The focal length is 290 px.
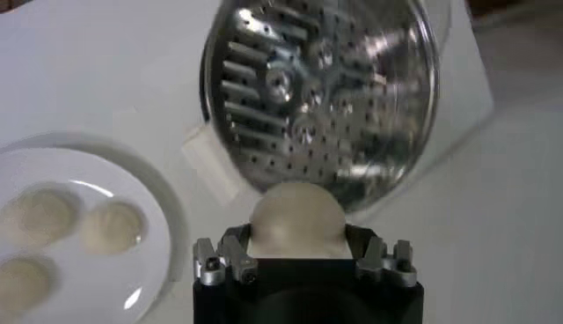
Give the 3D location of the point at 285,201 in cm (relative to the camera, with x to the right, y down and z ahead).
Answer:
(0.1, 2.9, 22.2)

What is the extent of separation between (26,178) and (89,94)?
0.480 ft

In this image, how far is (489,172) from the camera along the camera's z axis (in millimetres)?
646

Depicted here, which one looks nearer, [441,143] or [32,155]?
[32,155]

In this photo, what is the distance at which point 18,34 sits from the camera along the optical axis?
1.280 ft

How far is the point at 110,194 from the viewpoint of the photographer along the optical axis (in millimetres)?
440

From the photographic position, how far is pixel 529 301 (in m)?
0.518

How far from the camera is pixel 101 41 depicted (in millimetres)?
421

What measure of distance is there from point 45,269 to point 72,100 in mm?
259

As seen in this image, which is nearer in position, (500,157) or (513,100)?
(500,157)

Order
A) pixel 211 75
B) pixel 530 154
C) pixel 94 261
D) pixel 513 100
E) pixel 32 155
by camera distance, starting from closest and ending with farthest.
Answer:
pixel 211 75 < pixel 32 155 < pixel 94 261 < pixel 530 154 < pixel 513 100

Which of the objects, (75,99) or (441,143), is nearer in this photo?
(75,99)

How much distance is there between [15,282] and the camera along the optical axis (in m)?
0.421

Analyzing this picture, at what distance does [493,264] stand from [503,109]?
423mm

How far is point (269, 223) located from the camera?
213 mm

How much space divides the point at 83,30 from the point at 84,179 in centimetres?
21.6

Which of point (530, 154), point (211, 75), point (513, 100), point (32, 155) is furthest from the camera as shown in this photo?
point (513, 100)

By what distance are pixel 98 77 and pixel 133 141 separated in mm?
104

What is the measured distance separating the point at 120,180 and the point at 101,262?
0.142 meters

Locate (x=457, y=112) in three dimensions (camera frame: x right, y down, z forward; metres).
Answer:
(0.397, -0.117, 0.656)

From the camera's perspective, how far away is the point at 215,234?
20.24 inches

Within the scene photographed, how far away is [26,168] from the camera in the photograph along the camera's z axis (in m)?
0.403

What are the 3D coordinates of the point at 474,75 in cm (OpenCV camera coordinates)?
(43.6, -20.2, 65.5)
